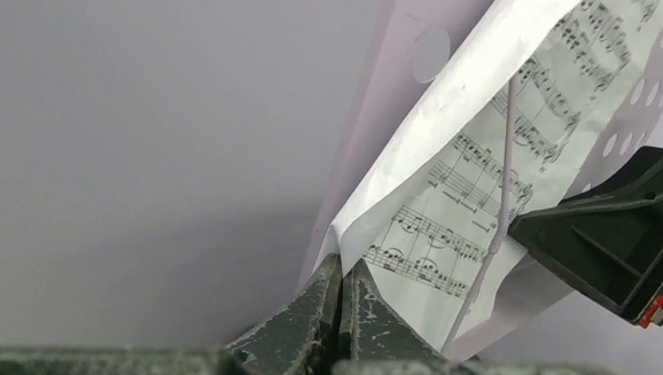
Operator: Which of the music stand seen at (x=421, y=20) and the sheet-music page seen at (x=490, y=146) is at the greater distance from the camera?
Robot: the sheet-music page
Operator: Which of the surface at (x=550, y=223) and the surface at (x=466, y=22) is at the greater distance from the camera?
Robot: the surface at (x=550, y=223)
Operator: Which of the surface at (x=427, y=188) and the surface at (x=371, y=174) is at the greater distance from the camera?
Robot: the surface at (x=427, y=188)
